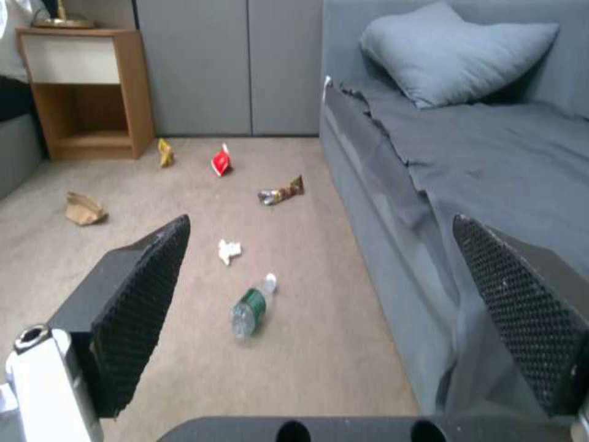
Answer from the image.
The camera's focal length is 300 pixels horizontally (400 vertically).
<question>How far into the scene is the surface at (342,89), counting from the camera in mm?</question>
<answer>Estimated at 1130 mm.</answer>
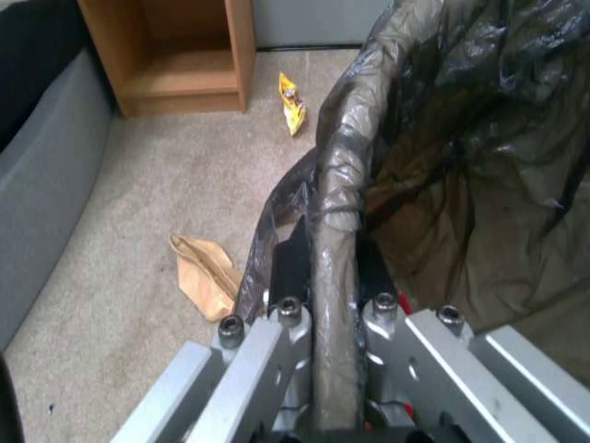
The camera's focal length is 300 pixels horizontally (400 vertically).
<question>How far into the scene is the surface at (273,121), counting from the camera in mm?</question>
<answer>Estimated at 901 mm.</answer>
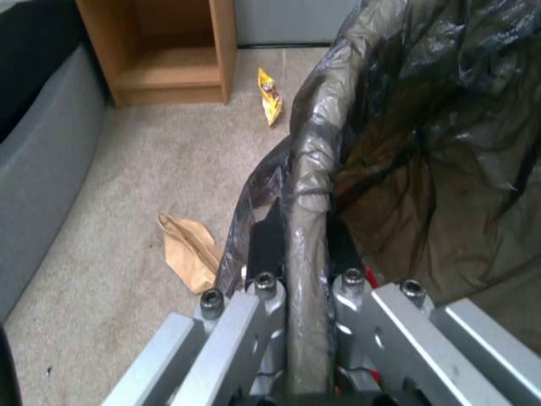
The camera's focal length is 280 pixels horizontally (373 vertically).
<question>How far into the scene is the surface at (239,16), counting from the camera in mm?</question>
<answer>Estimated at 1076 mm.</answer>
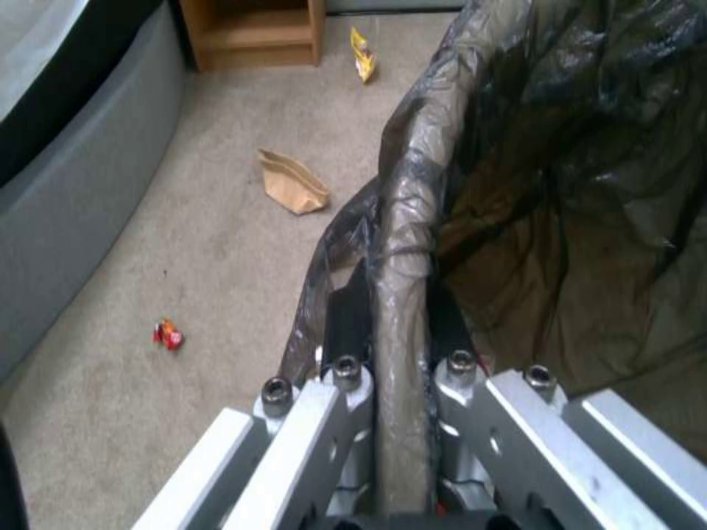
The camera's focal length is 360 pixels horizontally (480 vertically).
<question>How far into the scene is the surface at (265,236), counting from the camera in mm?</question>
<answer>Estimated at 776 mm.</answer>
